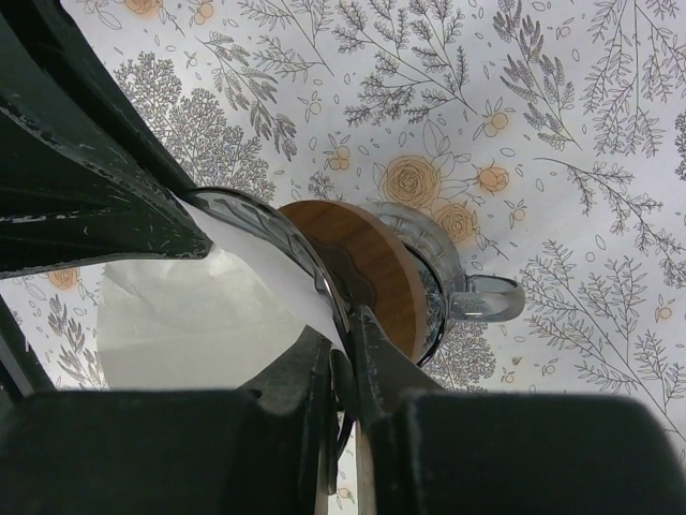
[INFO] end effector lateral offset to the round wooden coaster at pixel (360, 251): right 0.7 centimetres
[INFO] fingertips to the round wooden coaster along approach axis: 3.3 centimetres
